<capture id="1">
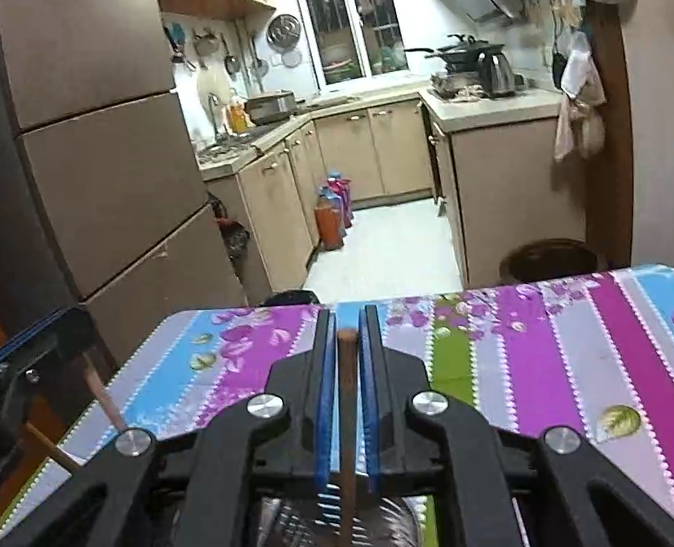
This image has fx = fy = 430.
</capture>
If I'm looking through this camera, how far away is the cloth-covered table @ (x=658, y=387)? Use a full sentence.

The distance between the camera and the cloth-covered table @ (x=658, y=387) comes out to 1.0 ft.

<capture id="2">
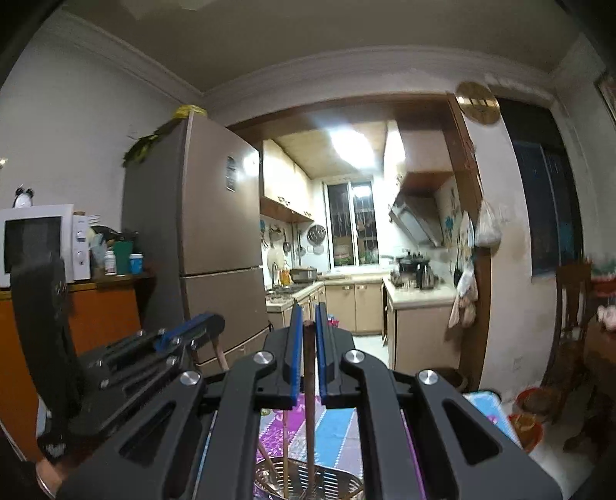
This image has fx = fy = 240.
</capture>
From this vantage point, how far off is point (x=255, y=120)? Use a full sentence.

Point (x=255, y=120) lies at roughly 4.8 ft from the camera.

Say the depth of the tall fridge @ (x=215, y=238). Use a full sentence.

Relative to the camera, the tall fridge @ (x=215, y=238) sits at a depth of 3.1 ft.

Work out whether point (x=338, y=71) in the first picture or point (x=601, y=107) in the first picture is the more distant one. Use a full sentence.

Seen from the camera, of point (x=338, y=71) in the first picture and point (x=601, y=107) in the first picture the further one is point (x=338, y=71) in the first picture.

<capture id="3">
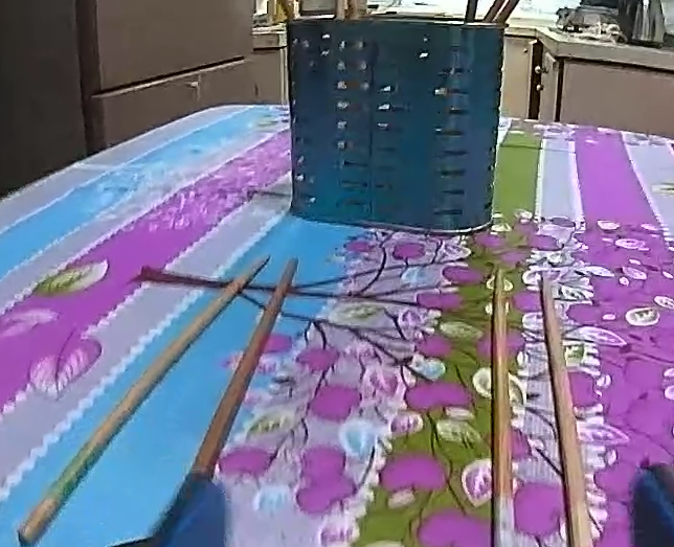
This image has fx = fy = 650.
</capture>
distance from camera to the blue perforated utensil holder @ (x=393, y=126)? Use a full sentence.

In this image, the depth of the blue perforated utensil holder @ (x=393, y=126) is roughly 1.3 ft.

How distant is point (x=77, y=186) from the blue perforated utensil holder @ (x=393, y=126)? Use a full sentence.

Going straight from the blue perforated utensil holder @ (x=393, y=126) to point (x=77, y=186) covers 1.1 ft.

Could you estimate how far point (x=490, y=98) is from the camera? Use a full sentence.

Point (x=490, y=98) appears at a camera distance of 1.3 ft.

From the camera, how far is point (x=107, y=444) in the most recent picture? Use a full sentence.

Point (x=107, y=444) in the most recent picture appears at a camera distance of 0.8 ft.

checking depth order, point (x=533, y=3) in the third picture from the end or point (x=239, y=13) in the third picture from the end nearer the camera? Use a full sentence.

Looking at point (x=533, y=3) in the third picture from the end and point (x=239, y=13) in the third picture from the end, what sits nearer the lens is point (x=533, y=3) in the third picture from the end.

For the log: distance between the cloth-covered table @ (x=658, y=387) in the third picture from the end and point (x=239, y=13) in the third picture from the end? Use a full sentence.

Point (x=239, y=13) in the third picture from the end lies at a distance from the cloth-covered table @ (x=658, y=387) in the third picture from the end of about 10.5 ft.

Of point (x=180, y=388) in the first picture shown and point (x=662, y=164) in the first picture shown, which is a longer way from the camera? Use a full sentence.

Between point (x=662, y=164) in the first picture shown and point (x=180, y=388) in the first picture shown, the one that lies farther from the camera is point (x=662, y=164) in the first picture shown.

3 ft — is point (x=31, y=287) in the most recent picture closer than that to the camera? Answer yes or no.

yes

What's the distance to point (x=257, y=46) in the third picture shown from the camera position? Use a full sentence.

The z-distance from the camera to point (x=257, y=46) in the third picture shown is 6.1 ft.

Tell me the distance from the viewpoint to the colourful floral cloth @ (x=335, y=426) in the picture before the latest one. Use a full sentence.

The distance from the camera to the colourful floral cloth @ (x=335, y=426) in the picture before the latest one is 1.5 ft.

